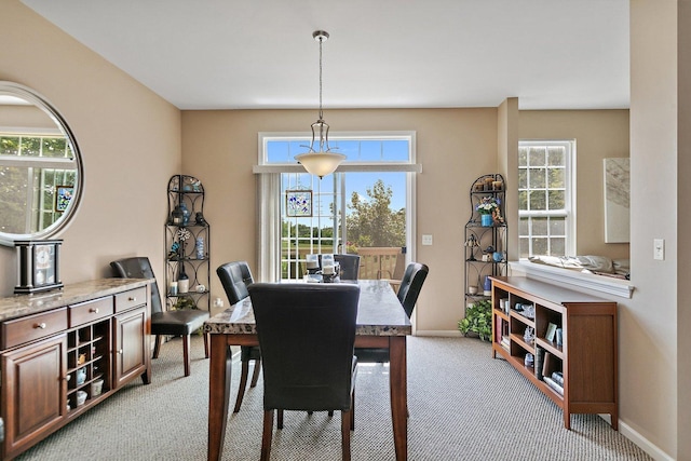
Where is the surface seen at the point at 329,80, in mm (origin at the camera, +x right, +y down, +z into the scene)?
(-152, -1460, 3553)

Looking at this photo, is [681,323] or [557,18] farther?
[557,18]

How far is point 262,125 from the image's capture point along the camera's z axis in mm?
4402

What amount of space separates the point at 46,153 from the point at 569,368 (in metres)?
3.76

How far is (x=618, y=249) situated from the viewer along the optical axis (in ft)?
14.4

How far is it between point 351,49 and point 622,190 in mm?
3699

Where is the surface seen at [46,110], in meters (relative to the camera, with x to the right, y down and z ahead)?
(-2.06, -0.83, 2.52)

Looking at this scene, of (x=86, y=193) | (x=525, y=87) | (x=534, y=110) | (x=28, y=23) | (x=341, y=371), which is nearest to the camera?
(x=341, y=371)

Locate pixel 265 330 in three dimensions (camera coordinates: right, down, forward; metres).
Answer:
(-0.36, 0.46, 1.66)

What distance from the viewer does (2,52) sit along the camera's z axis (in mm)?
2236

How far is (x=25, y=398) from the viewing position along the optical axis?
189 centimetres

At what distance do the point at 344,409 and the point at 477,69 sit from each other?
10.0 feet

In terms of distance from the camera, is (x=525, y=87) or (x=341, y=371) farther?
(x=525, y=87)

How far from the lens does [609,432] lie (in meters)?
2.26

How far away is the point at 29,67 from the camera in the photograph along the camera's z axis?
2416 millimetres

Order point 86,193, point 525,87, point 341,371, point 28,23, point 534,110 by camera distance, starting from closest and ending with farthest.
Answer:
point 341,371, point 28,23, point 86,193, point 525,87, point 534,110

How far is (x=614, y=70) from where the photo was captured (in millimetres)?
3375

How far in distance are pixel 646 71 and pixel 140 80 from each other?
405 cm

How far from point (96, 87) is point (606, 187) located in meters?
5.42

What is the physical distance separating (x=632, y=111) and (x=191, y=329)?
354cm

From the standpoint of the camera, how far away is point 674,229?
1896mm

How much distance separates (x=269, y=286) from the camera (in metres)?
1.57

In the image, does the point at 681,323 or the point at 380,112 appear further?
the point at 380,112
